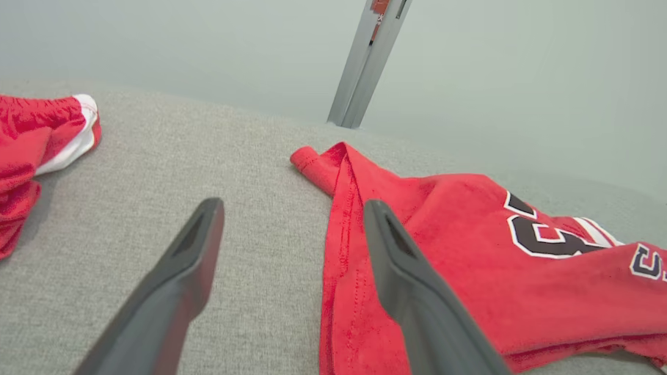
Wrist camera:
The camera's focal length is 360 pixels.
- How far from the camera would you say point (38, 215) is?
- 19.8 cm
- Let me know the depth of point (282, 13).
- 63.2 cm
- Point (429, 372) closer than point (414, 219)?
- yes
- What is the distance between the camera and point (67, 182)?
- 22.6 cm
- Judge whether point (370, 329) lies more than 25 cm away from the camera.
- no
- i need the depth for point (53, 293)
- 16.7 cm
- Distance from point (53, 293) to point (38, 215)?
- 6.2 cm
